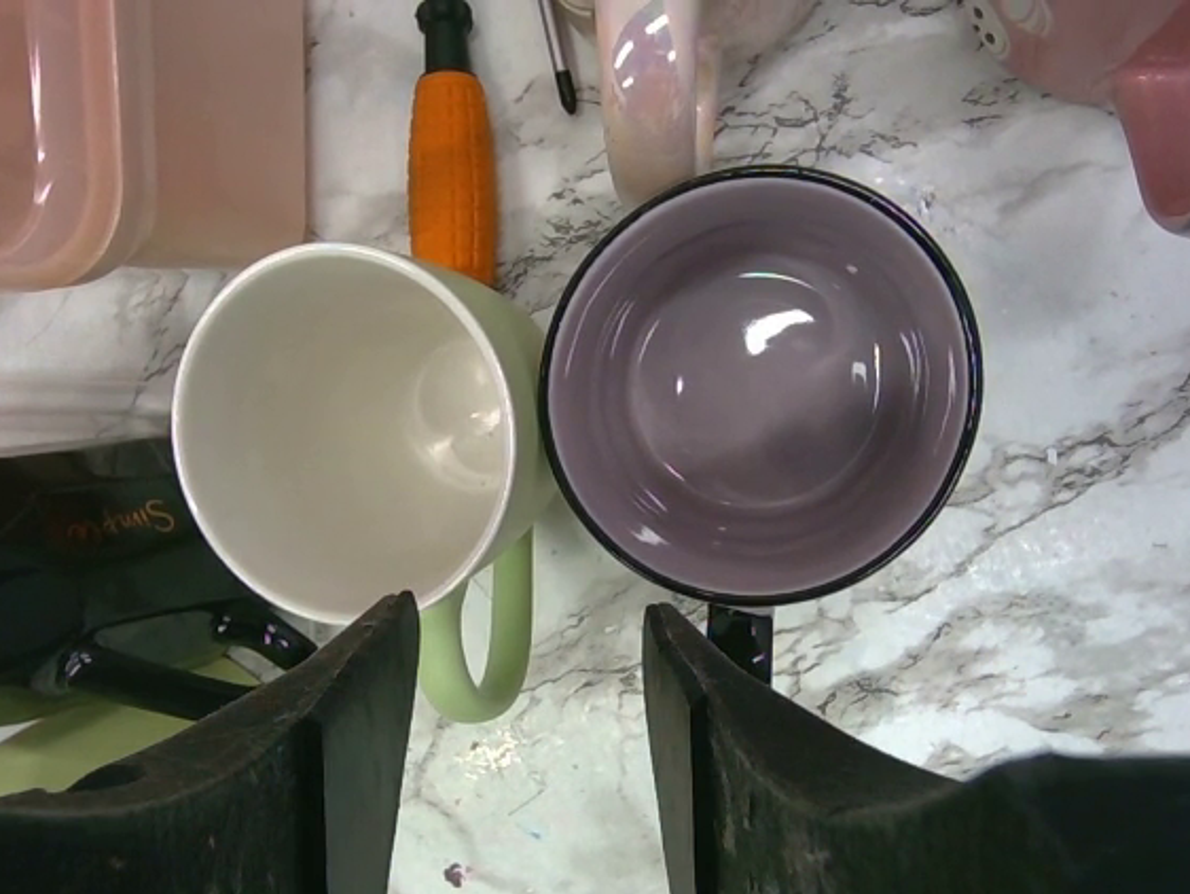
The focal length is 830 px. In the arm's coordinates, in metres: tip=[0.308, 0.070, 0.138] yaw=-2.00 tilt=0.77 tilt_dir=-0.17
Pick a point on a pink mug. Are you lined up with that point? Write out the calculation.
Pink mug: pixel (1146, 106)
Going straight down, the gripper lands at: (639, 525)
Gap right in the picture ~ 0.122 m
Gap up in the picture ~ 0.102 m
Picture right, in the arm's axes = (cos(yaw), sin(yaw)) = (cos(-2.00), sin(-2.00)) = (-0.416, -0.909)
Picture up, in the arm's axes = (-sin(yaw), cos(yaw)) = (0.909, -0.416)
Move = gap right * picture right + gap up * picture up = 0.122 * (-0.416, -0.909) + 0.102 * (0.909, -0.416) = (0.042, -0.153) m
Goal = tip + move = (0.308, 0.070) + (0.042, -0.153) = (0.350, -0.083) m
Length of the move = sqrt(0.042**2 + (-0.153)**2) = 0.159 m
Lined up (within 0.02 m)? 0.159 >= 0.02, so no
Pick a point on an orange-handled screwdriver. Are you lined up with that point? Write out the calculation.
Orange-handled screwdriver: pixel (452, 159)
Going straight down, the gripper lands at: (639, 525)
Gap right in the picture ~ -0.049 m
Gap up in the picture ~ 0.110 m
Picture right, in the arm's axes = (cos(yaw), sin(yaw)) = (cos(-2.00), sin(-2.00)) = (-0.416, -0.909)
Picture up, in the arm's axes = (-sin(yaw), cos(yaw)) = (0.909, -0.416)
Move = gap right * picture right + gap up * picture up = -0.049 * (-0.416, -0.909) + 0.110 * (0.909, -0.416) = (0.120, -0.001) m
Goal = tip + move = (0.308, 0.070) + (0.120, -0.001) = (0.428, 0.069) m
Length of the move = sqrt(0.120**2 + (-0.001)**2) = 0.120 m
Lined up (within 0.02 m)? 0.120 >= 0.02, so no
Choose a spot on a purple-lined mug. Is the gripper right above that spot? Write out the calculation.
Purple-lined mug: pixel (761, 382)
Going straight down, the gripper lands at: (639, 525)
Gap right in the picture ~ 0.038 m
Gap up in the picture ~ 0.044 m
Picture right, in the arm's axes = (cos(yaw), sin(yaw)) = (cos(-2.00), sin(-2.00)) = (-0.416, -0.909)
Picture up, in the arm's axes = (-sin(yaw), cos(yaw)) = (0.909, -0.416)
Move = gap right * picture right + gap up * picture up = 0.038 * (-0.416, -0.909) + 0.044 * (0.909, -0.416) = (0.024, -0.053) m
Goal = tip + move = (0.308, 0.070) + (0.024, -0.053) = (0.332, 0.017) m
Length of the move = sqrt(0.024**2 + (-0.053)**2) = 0.058 m
Lined up (within 0.02 m)? 0.058 >= 0.02, so no
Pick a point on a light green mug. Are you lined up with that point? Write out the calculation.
Light green mug: pixel (341, 424)
Going straight down, the gripper lands at: (639, 525)
Gap right in the picture ~ -0.072 m
Gap up in the picture ~ 0.034 m
Picture right, in the arm's axes = (cos(yaw), sin(yaw)) = (cos(-2.00), sin(-2.00)) = (-0.416, -0.909)
Picture up, in the arm's axes = (-sin(yaw), cos(yaw)) = (0.909, -0.416)
Move = gap right * picture right + gap up * picture up = -0.072 * (-0.416, -0.909) + 0.034 * (0.909, -0.416) = (0.061, 0.051) m
Goal = tip + move = (0.308, 0.070) + (0.061, 0.051) = (0.369, 0.121) m
Length of the move = sqrt(0.061**2 + 0.051**2) = 0.080 m
Lined up (within 0.02 m)? 0.080 >= 0.02, so no
